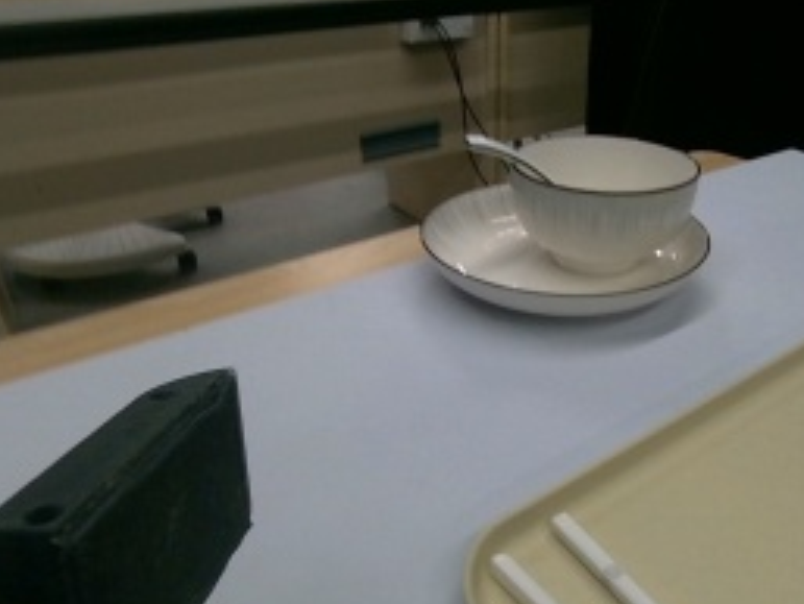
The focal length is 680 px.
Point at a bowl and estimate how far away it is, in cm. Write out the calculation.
Position in the image: (611, 211)
Edge pixels: (510, 186), (685, 221)
Apparent size = sqrt((685 - 510)^2 + (221 - 186)^2) = 178 px
True size: about 10.3 cm
Depth = focal length * true size / apparent size = 680 * 10.3 / 178 = 39.3 cm
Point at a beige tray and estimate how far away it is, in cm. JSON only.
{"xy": [711, 505], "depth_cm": 26.2}
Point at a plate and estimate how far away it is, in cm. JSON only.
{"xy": [486, 255], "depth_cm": 44.5}
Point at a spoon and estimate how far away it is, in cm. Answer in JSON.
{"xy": [483, 145], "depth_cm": 39.0}
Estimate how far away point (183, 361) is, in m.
0.355
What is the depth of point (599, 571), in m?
0.233
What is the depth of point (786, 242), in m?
0.484
